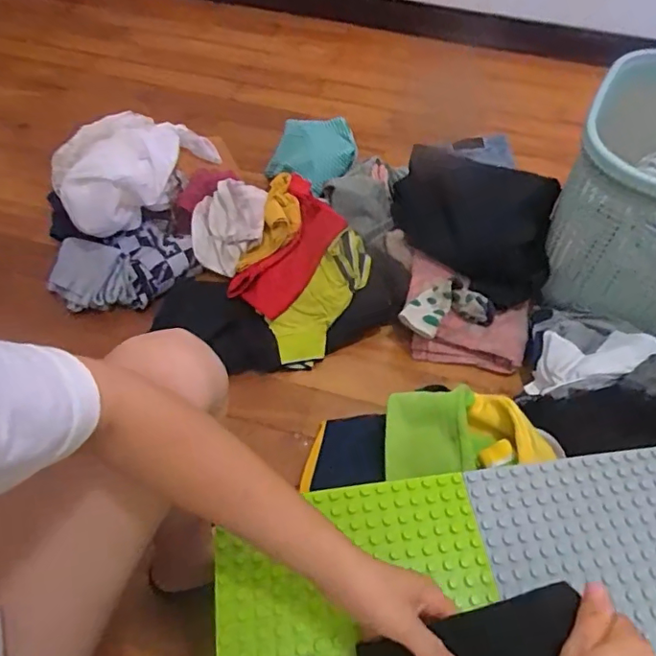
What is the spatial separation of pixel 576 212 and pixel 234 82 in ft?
3.441

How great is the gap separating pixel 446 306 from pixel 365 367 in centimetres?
19.2

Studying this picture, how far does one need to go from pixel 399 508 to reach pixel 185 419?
10.36 inches

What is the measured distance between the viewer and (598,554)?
1.678 ft

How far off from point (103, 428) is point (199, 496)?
3.45 inches

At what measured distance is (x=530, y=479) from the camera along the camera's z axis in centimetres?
55.5

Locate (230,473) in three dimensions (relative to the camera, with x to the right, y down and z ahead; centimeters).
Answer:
(-7.1, 10.6, 39.0)

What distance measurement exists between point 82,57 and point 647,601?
1.785 m

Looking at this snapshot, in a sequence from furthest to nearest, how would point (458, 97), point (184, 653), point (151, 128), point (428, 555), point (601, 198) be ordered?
point (458, 97), point (151, 128), point (601, 198), point (184, 653), point (428, 555)

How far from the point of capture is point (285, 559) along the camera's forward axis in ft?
1.361

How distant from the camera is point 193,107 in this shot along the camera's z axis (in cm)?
143.6

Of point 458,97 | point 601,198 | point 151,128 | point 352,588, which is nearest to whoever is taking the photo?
point 352,588

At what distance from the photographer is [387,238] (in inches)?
40.78

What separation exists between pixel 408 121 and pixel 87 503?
1.345m

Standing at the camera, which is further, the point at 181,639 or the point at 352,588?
the point at 181,639

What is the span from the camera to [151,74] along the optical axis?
1502 mm

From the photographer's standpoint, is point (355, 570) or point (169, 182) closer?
point (355, 570)

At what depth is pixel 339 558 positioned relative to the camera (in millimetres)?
410

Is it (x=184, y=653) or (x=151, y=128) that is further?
(x=151, y=128)

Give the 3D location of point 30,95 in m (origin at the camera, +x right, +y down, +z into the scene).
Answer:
(-0.758, -0.592, 1.365)

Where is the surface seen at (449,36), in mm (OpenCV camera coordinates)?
(360, -864, 1592)

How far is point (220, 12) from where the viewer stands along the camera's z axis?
163.6 cm

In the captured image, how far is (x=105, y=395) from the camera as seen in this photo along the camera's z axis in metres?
0.358
